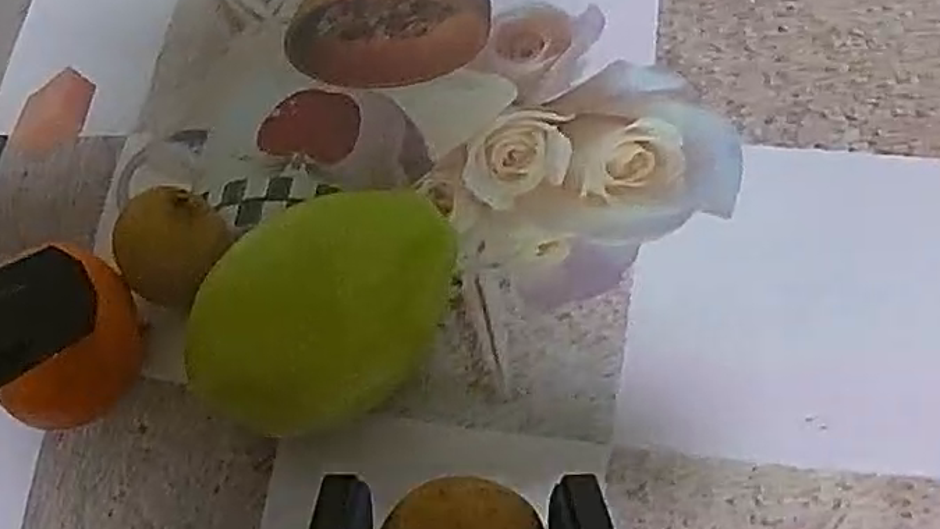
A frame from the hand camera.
**Question:** Tapping the green mango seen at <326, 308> on its left edge sends it which way, toward the centre or away from the centre of the image?
**Answer:** Toward the centre

**Question:** If the green mango were knocked straight sideways toward the closer of the photo's left and right edges, which edge would it head for, left or right?
**Answer:** Left

**Question:** Starting at the middle of the photo, does the path to the orange seen at <78, 383> head away from or towards the right border?
**Answer:** Away from

